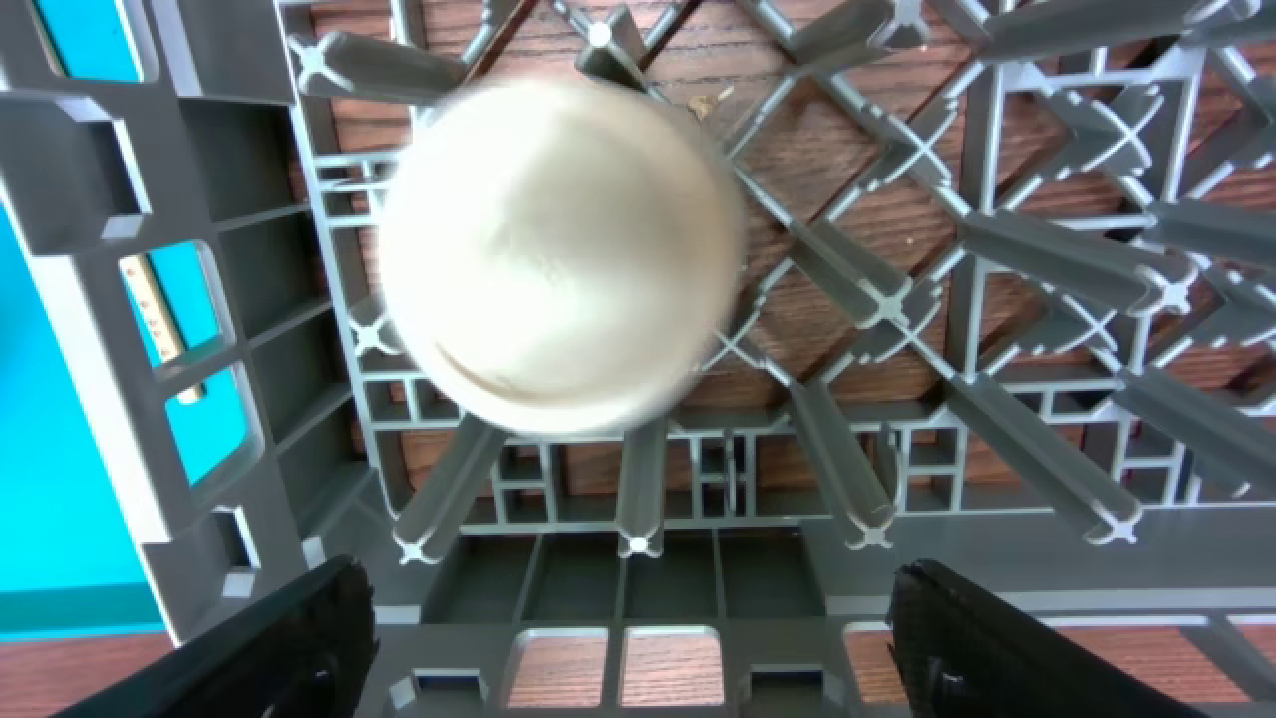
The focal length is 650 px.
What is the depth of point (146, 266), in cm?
22.1
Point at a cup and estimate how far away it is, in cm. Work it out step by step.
Location: (559, 252)
Endpoints: (383, 207), (732, 307)
Apparent size = √((732 - 383)² + (307 - 207)²) = 363 px
Real size ≈ 5.6 cm
Distance = focal length × real size / apparent size = 650 × 5.6 / 363 = 10.0 cm
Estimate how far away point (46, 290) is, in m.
0.12
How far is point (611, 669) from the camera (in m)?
0.18
